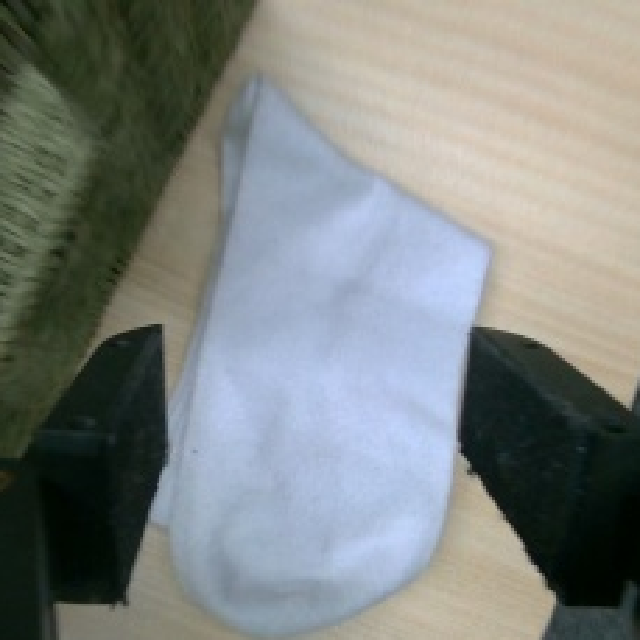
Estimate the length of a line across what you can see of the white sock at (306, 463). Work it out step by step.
Actual span: about 15.1 cm
Endpoints: (273, 636), (364, 173)
Span in the image = sqrt((364 - 273)^2 + (636 - 173)^2) = 472 px
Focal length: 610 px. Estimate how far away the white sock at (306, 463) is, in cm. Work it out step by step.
Distance from the camera = focal length * actual span / span in the image = 610 * 15.1 / 472 = 19.5 cm
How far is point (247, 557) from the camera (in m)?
0.193
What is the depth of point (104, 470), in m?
0.073
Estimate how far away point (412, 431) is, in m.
0.194
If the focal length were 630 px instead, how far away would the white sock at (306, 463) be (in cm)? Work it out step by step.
Distance from the camera = focal length * actual span / span in the image = 630 * 15.1 / 472 = 20.2 cm
